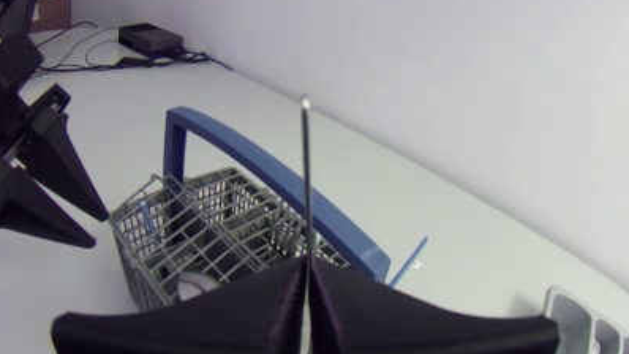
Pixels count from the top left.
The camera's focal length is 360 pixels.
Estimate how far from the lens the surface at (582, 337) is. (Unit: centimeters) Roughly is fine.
About 35 cm from the camera.
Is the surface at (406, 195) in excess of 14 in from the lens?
Yes
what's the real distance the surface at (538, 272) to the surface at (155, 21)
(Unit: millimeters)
1340 mm or so.
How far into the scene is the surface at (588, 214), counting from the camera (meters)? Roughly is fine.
Around 0.54 m.
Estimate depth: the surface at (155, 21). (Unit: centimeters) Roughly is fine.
Estimated at 112 cm.
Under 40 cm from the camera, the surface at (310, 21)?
No
